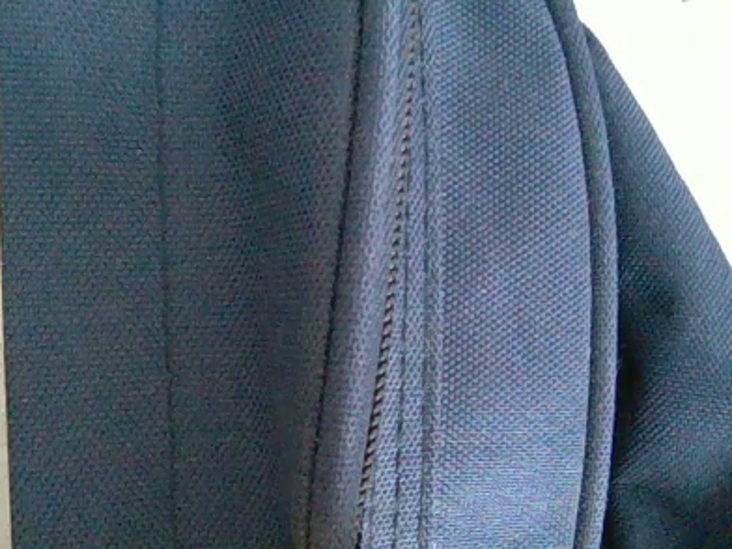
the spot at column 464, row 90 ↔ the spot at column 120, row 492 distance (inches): 2.9
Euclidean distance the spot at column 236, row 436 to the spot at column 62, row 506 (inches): 1.0
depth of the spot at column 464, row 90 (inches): 4.3
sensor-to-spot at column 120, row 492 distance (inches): 3.8
